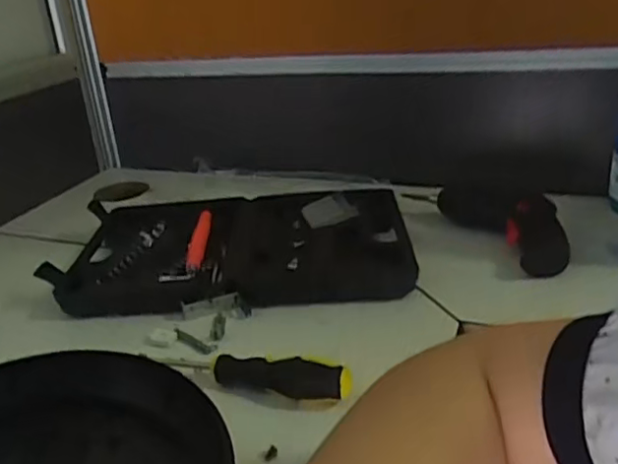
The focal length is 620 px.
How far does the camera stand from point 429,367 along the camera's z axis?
1.054 ft

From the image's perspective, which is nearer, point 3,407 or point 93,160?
point 3,407

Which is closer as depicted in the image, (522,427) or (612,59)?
(522,427)

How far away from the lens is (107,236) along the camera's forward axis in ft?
2.31

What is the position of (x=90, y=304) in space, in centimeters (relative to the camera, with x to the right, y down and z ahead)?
(-19.9, 6.6, 55.4)

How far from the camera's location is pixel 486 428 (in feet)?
0.93

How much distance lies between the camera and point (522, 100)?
736 millimetres

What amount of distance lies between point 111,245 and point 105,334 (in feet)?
0.58

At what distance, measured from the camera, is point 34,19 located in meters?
0.89

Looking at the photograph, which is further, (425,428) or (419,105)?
(419,105)

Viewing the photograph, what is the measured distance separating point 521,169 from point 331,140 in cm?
36.7

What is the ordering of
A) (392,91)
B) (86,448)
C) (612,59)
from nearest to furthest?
(86,448)
(612,59)
(392,91)

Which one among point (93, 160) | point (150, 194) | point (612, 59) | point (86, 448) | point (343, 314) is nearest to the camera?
point (86, 448)

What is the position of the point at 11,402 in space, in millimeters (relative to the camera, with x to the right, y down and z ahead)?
(-205, 117, 417)

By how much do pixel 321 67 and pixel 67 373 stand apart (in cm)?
48.4

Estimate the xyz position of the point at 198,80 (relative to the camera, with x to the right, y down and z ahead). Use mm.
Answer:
(-149, -204, 826)

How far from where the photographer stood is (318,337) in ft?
1.70

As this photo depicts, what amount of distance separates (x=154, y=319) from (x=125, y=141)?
663mm

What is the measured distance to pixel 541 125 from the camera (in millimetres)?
771

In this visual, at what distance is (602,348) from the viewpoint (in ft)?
0.87

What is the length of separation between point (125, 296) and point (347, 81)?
0.38 meters

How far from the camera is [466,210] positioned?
0.68m
